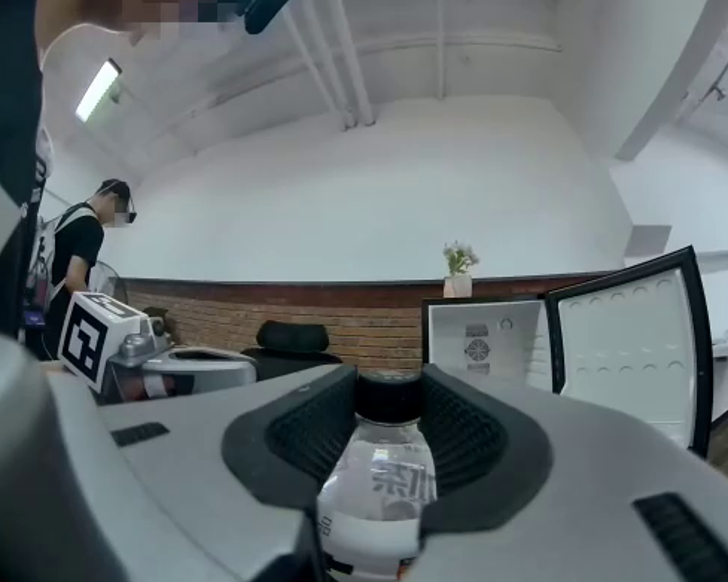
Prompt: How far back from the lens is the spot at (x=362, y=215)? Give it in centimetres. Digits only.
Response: 145.3

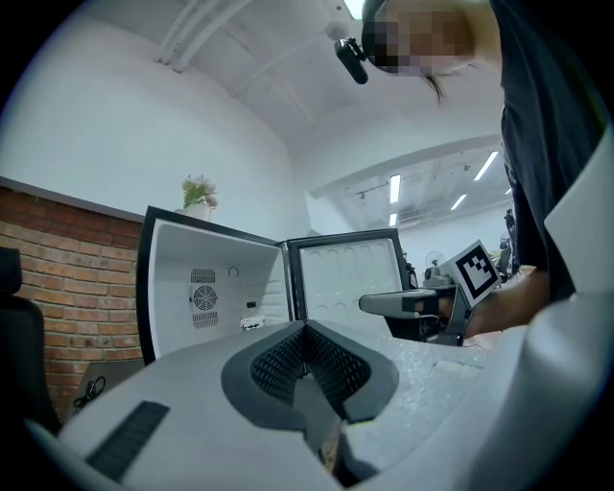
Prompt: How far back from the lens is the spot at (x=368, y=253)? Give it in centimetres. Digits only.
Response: 49.6

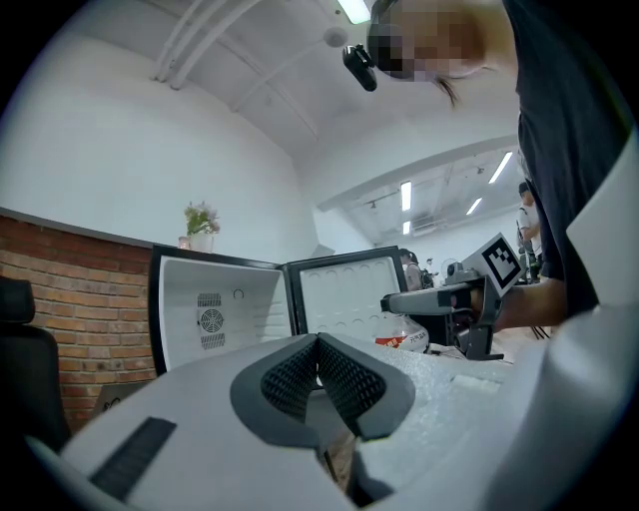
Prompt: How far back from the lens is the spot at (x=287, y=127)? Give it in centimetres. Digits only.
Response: 161.3

